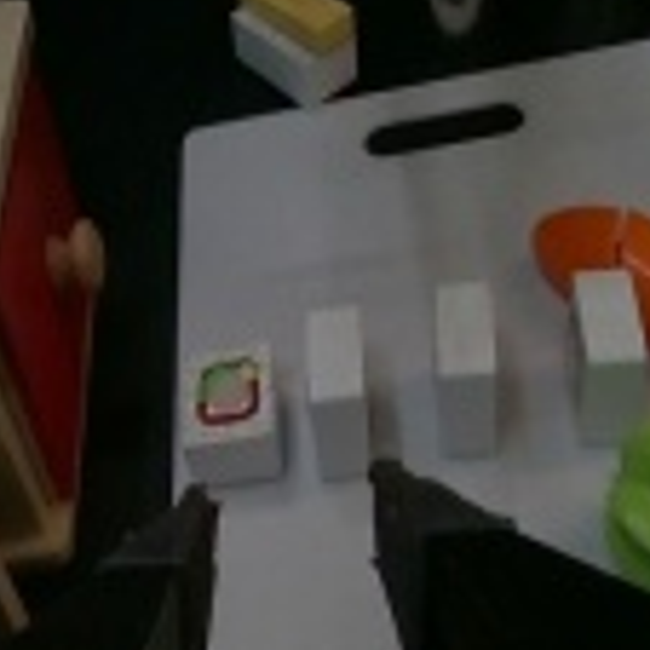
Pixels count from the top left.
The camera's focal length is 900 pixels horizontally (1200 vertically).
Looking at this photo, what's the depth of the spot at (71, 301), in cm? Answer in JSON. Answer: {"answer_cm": 39.4}
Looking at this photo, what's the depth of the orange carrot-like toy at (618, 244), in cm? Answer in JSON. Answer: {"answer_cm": 36.8}
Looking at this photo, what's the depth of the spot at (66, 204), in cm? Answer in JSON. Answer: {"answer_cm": 40.0}
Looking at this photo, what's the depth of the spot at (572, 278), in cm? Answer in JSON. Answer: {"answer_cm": 35.9}
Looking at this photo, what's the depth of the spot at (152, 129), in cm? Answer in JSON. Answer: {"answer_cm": 50.3}
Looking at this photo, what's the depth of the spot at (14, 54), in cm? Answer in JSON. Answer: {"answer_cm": 35.0}
